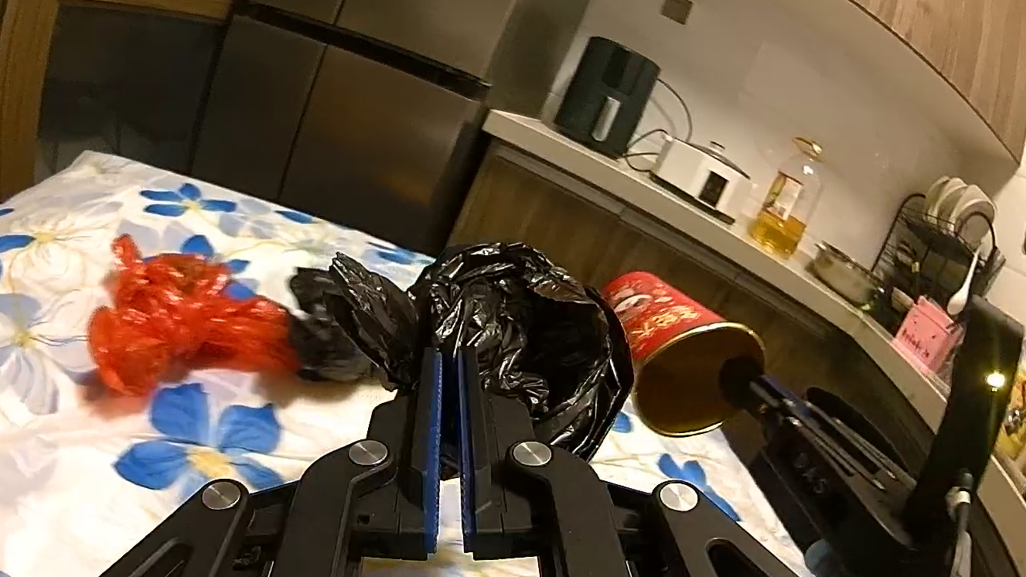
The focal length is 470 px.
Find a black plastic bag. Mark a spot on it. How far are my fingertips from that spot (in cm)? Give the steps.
Where the fingertips would meet: pixel (450, 369), depth ≈ 13.1 cm
Black plastic bag: pixel (548, 342), depth ≈ 14.3 cm
Forward = object depth - fingertip depth = 14.3 - 13.1 = 1.2 cm
Right of the fingertips ≈ 3.1 cm
Down from the fingertips ≈ -0.5 cm
Straight-line distance = √(forward² + right² + down²) = √(1.2² + 3.1² + (-0.5)²) = 3.4 cm
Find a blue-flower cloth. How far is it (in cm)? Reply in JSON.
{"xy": [93, 468], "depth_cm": 15.0}
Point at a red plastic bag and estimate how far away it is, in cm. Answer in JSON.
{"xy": [170, 310], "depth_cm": 20.9}
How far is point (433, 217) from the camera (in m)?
0.998
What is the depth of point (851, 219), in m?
1.171
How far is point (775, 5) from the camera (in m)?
1.110
